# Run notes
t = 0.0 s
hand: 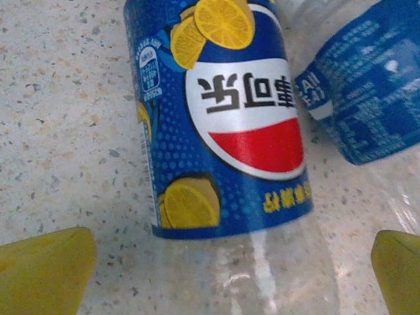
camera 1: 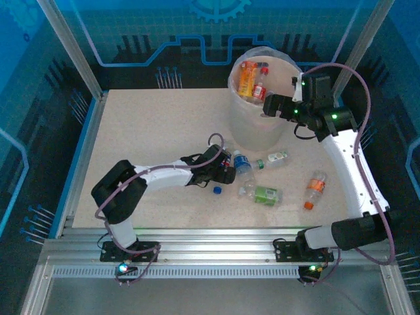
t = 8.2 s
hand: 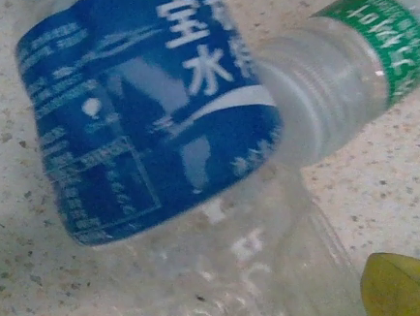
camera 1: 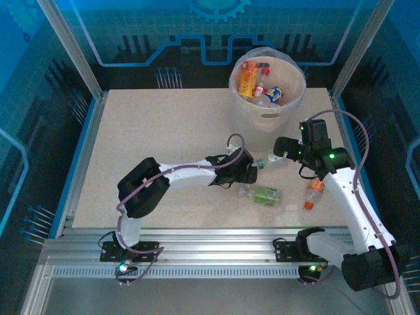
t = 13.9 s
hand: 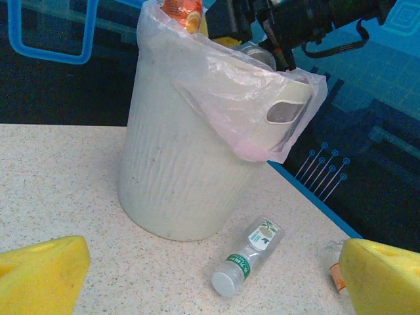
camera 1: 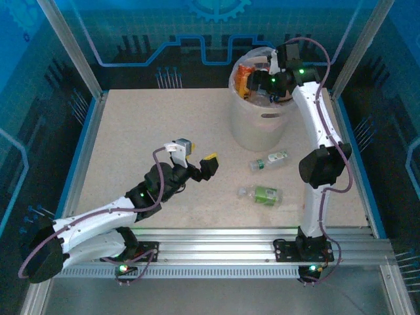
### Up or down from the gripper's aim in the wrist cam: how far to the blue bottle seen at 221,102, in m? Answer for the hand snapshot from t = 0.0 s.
up by 0.046

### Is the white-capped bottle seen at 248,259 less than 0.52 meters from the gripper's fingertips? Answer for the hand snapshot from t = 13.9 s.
Yes

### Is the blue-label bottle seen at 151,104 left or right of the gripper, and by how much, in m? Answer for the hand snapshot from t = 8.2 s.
left by 0.005

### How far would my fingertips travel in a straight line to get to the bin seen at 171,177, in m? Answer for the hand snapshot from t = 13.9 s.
0.257

